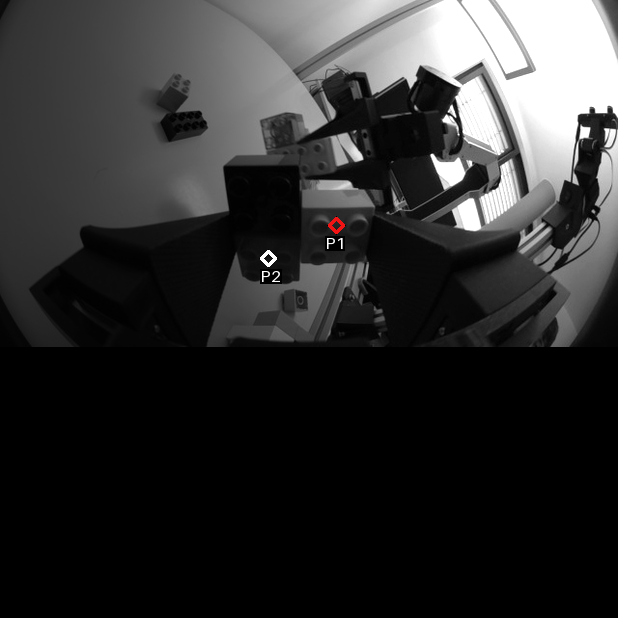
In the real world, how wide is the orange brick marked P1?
It measures about 31 mm.
